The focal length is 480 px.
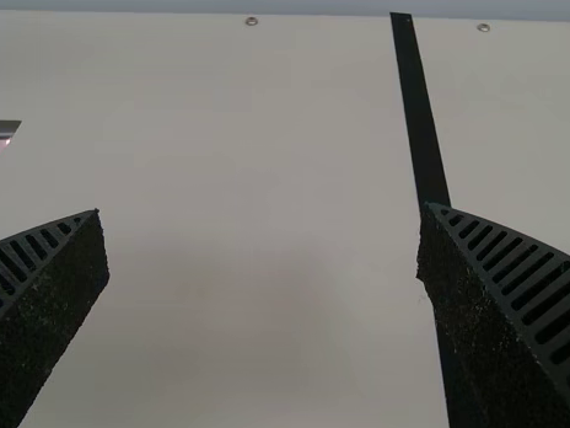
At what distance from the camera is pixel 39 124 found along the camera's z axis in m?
0.433

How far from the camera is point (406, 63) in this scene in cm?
48.0

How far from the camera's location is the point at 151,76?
47.6cm

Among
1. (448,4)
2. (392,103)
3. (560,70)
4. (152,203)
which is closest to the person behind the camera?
(152,203)

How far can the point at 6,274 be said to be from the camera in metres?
0.092

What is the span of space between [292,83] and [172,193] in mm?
169

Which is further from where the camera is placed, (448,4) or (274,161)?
(448,4)

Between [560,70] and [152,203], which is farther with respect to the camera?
[560,70]

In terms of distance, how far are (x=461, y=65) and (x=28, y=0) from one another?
0.521 metres

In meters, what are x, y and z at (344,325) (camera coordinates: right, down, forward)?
(0.038, 0.070, 0.302)

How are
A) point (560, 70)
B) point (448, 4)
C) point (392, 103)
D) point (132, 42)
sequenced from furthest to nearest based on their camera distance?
point (448, 4) > point (132, 42) > point (560, 70) > point (392, 103)

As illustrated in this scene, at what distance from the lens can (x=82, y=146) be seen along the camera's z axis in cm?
41.3

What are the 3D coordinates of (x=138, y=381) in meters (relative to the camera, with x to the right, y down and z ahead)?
(-0.086, 0.098, 0.281)

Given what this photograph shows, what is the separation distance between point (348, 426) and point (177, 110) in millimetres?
307

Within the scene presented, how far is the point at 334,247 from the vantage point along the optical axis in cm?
34.1

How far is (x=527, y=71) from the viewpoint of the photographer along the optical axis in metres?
0.472

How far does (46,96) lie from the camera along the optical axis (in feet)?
1.507

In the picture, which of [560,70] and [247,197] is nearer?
[247,197]

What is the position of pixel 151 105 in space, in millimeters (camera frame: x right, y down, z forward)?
(-123, -100, 448)

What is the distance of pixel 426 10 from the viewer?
57.8 centimetres

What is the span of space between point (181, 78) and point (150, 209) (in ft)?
0.551

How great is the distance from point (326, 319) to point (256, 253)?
2.72 inches

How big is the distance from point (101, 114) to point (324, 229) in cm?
23.7
